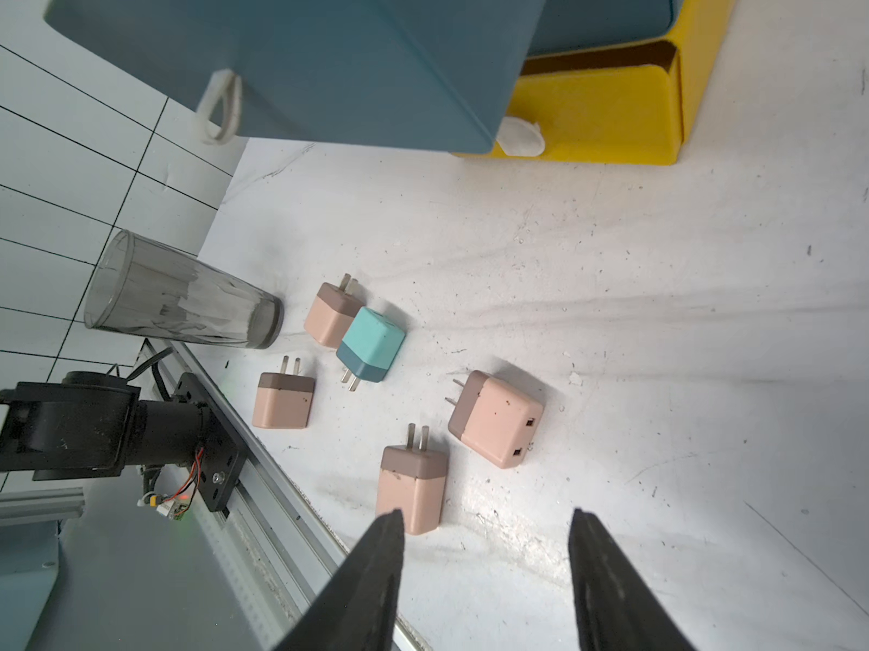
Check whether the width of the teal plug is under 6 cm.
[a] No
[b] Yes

b

